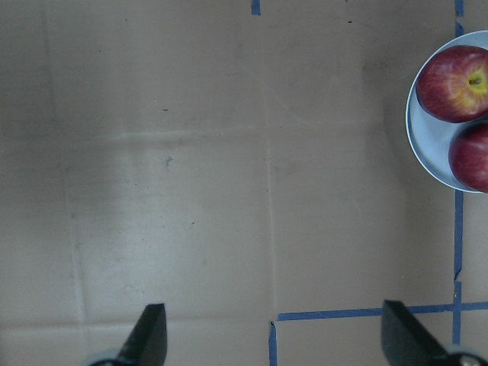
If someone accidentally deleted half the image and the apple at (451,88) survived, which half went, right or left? left
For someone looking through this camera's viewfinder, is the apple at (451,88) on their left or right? right
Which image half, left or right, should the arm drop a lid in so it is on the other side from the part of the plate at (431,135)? left
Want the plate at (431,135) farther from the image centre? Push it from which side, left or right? left
